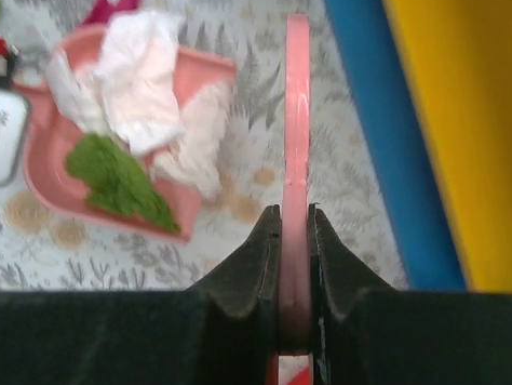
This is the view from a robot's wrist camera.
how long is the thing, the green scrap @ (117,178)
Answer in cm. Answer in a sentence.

The span of the green scrap @ (117,178) along its longest direction is 8.4 cm.

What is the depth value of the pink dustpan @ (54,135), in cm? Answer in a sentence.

The distance from the camera to the pink dustpan @ (54,135) is 32.1 cm.

